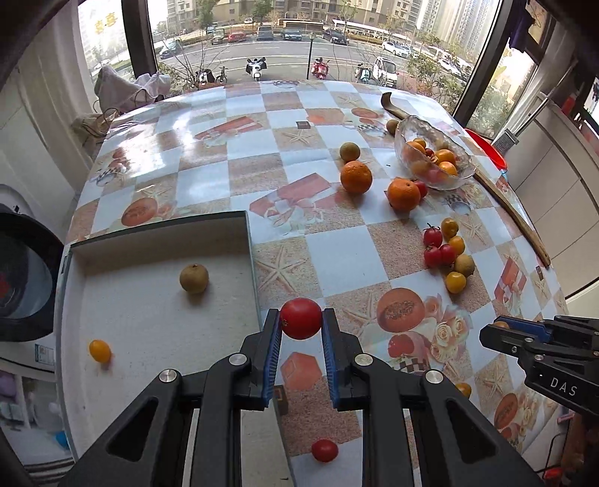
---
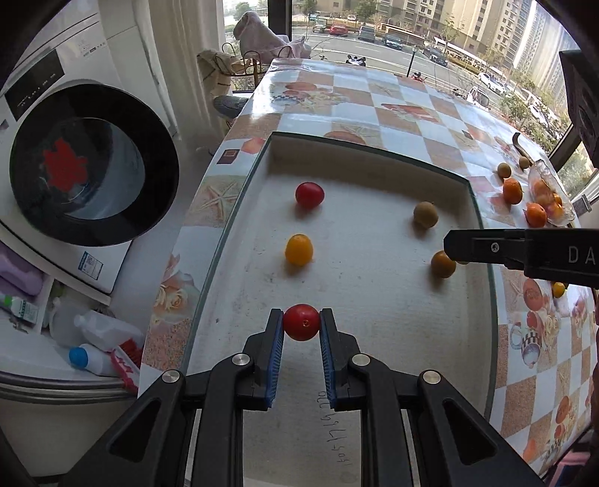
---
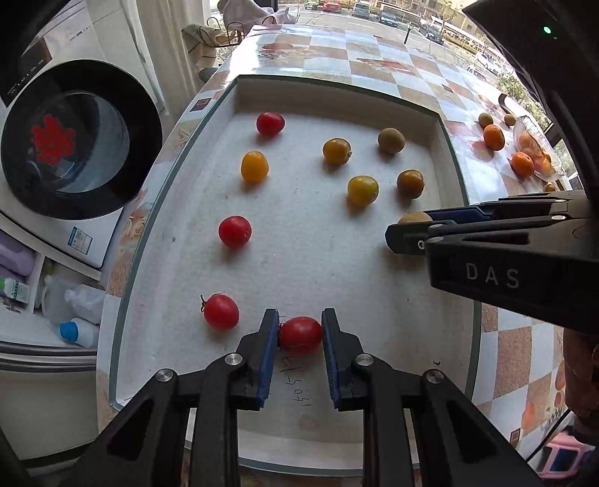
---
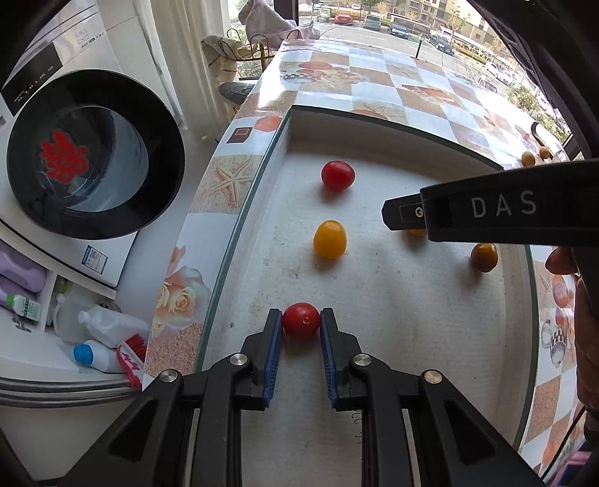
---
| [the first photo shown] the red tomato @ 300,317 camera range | 4 inches |
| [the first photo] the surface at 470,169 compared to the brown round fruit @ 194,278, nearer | the brown round fruit @ 194,278 |
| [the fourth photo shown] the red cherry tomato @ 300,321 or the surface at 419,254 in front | the red cherry tomato @ 300,321 |
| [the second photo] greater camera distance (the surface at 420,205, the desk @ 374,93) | the desk @ 374,93 |
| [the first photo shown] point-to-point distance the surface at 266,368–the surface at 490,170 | 20 inches |
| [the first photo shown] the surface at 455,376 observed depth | 7 inches |
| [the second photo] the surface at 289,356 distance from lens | 6 inches |
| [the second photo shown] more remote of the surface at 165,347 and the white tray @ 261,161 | the white tray @ 261,161 |
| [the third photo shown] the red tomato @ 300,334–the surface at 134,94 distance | 20 inches |
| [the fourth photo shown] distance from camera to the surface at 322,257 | 6 inches |
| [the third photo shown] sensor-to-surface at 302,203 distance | 6 inches |
